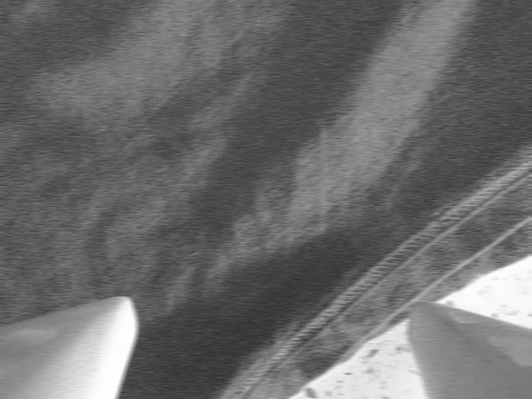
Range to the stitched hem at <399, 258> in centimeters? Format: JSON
{"value_cm": 11.2}
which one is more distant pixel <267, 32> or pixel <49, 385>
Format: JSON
{"value": "pixel <267, 32>"}
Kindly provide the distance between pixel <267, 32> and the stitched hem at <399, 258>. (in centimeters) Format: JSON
{"value_cm": 9.5}
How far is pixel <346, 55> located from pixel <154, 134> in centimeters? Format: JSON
{"value_cm": 7.8}
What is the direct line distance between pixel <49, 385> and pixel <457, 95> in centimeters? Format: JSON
{"value_cm": 14.0}
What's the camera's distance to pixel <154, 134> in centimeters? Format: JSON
{"value_cm": 12.6}
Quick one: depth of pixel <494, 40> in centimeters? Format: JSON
{"value_cm": 11.0}
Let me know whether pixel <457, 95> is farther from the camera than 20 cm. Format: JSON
{"value": false}
